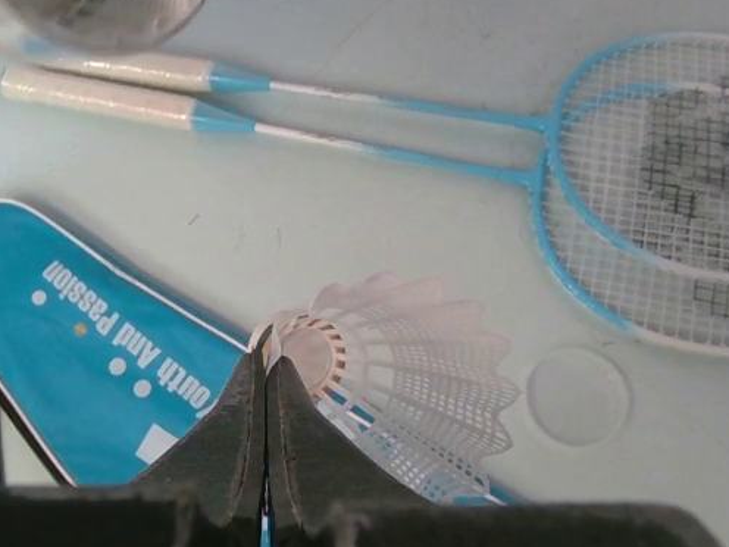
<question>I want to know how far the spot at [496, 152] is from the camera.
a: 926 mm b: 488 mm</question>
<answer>b</answer>
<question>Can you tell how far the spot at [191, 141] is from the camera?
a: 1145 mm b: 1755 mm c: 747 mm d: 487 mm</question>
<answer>d</answer>
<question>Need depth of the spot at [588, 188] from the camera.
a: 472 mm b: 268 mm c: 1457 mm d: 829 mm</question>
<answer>a</answer>
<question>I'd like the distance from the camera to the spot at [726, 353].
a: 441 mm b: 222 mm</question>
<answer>a</answer>
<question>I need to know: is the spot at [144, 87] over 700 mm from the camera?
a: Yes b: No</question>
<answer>b</answer>
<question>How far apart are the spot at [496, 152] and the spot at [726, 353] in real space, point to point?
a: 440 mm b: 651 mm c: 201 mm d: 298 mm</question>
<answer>c</answer>
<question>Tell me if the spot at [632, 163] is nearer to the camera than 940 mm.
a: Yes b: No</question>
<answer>a</answer>
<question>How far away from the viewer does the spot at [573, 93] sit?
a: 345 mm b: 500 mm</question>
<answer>b</answer>
